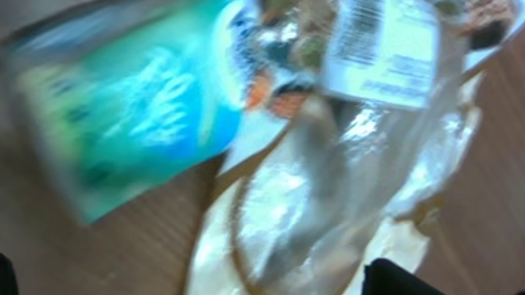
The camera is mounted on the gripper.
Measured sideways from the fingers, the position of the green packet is 20 millimeters to the left.
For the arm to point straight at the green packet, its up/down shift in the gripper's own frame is 35 millimeters up.
